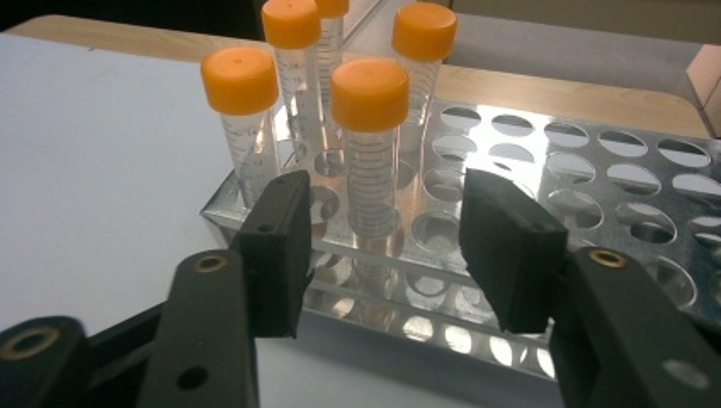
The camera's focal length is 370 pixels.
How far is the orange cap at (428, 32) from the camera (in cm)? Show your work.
Real span ≈ 1.9 cm
Edges: (395, 27), (452, 36)
Span in pixels = √((452 - 395)² + (36 - 27)²) = 58 px
Distance from the camera = focal length × real span / span in pixels = 370 × 1.9 / 58 = 12.1 cm
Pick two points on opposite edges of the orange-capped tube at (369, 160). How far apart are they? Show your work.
Real span ≈ 5.7 cm
Edges: (369, 60), (369, 237)
Span in pixels = 237 - 60 = 177 px
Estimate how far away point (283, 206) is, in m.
0.086
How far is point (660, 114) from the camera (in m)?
0.332
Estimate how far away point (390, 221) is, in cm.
12.7
